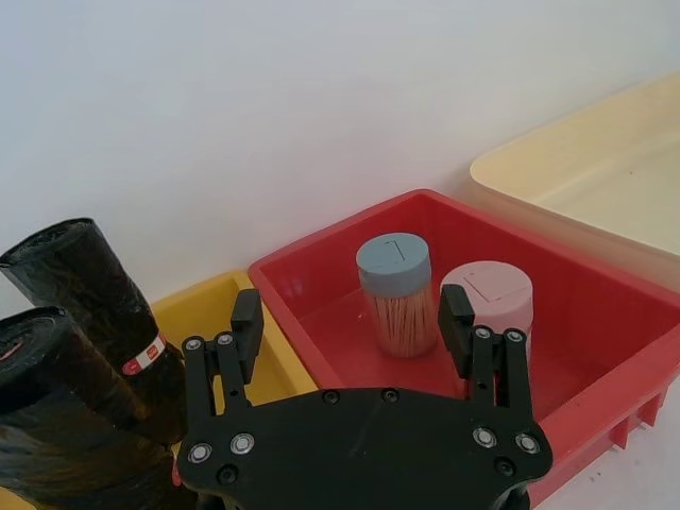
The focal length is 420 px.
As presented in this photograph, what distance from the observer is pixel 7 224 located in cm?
26.6

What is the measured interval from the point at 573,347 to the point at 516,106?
10.33 inches

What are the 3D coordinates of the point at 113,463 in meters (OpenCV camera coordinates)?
(-0.095, 0.089, 0.172)

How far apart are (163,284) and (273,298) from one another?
96mm

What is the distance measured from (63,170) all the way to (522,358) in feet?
0.952

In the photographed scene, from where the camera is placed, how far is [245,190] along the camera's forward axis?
33.4cm

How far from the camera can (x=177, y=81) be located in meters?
0.290

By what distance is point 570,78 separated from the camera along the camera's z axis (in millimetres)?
446

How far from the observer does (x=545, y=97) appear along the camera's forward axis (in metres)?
0.438

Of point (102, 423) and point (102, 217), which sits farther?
point (102, 217)

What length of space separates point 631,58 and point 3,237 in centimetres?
63.3

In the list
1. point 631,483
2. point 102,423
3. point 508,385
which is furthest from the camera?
point 631,483

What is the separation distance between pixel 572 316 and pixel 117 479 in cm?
26.3

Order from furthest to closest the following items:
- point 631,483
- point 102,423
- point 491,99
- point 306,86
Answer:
1. point 491,99
2. point 306,86
3. point 631,483
4. point 102,423

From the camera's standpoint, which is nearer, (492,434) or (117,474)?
(492,434)

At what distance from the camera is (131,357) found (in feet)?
0.782

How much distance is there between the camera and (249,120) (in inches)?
12.55

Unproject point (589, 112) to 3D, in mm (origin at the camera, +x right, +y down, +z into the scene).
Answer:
(270, -149, 453)

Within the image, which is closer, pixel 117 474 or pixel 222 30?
pixel 117 474

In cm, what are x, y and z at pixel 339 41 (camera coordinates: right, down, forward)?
(-0.2, -16.4, 33.0)

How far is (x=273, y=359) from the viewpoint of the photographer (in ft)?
0.819

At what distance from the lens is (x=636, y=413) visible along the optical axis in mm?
224

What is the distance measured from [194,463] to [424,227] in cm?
31.4
